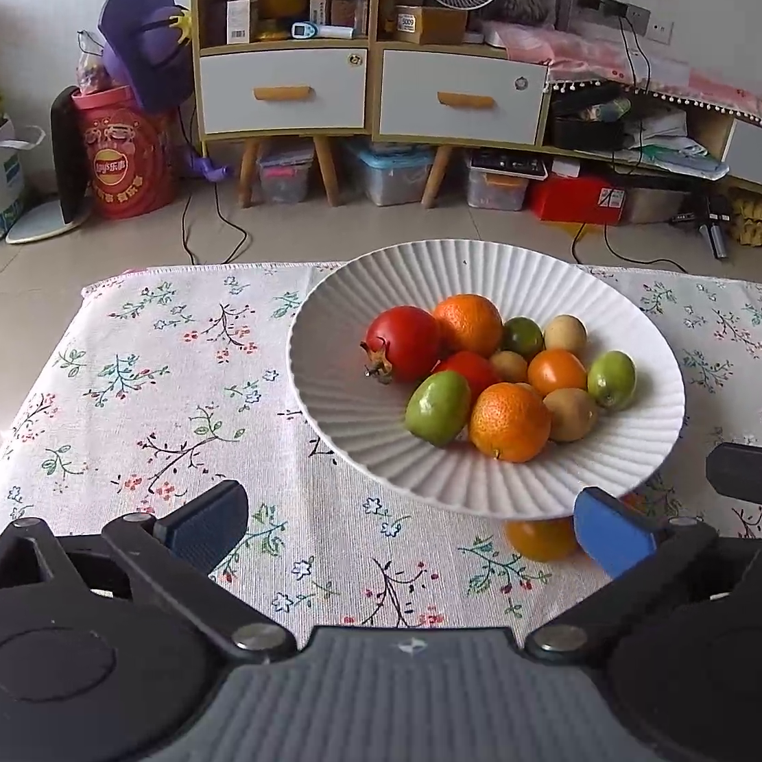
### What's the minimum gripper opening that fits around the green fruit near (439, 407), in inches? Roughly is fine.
1 inch

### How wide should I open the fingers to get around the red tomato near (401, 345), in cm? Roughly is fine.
4 centimeters

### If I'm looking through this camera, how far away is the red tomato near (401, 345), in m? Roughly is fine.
0.24 meters

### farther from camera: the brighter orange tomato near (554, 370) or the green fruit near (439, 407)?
the brighter orange tomato

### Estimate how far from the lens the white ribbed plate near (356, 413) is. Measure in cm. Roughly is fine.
23 centimeters

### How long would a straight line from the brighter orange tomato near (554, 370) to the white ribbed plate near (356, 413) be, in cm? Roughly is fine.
10 centimeters

